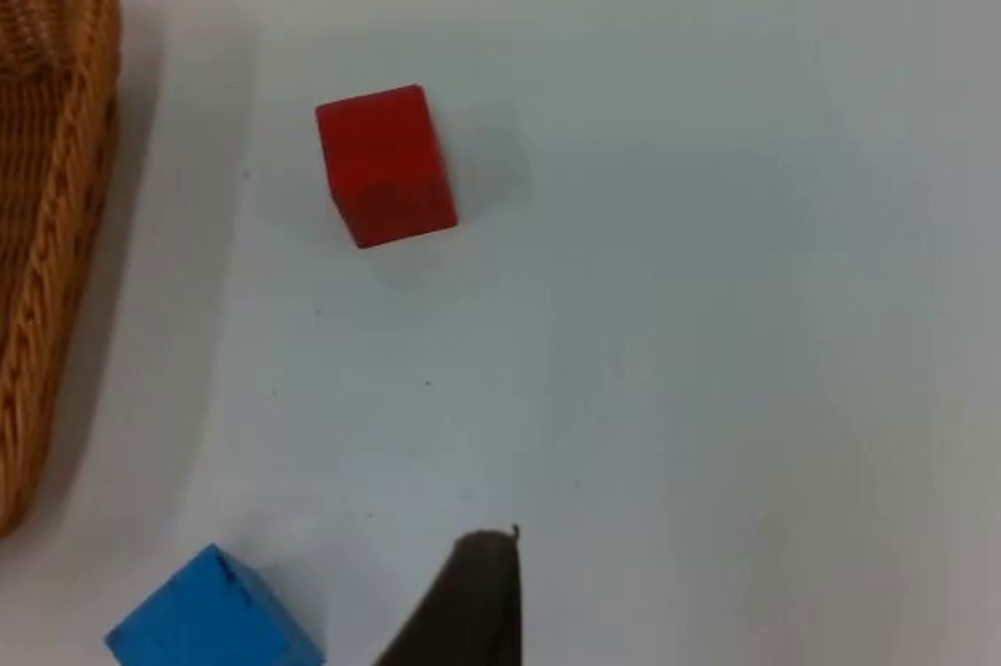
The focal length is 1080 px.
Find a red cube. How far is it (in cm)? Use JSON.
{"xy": [385, 166], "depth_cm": 46.2}
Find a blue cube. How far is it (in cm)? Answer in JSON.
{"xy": [218, 638], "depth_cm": 38.4}
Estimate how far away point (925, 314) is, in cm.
47.1
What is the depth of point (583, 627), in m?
0.424
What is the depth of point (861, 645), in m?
0.414
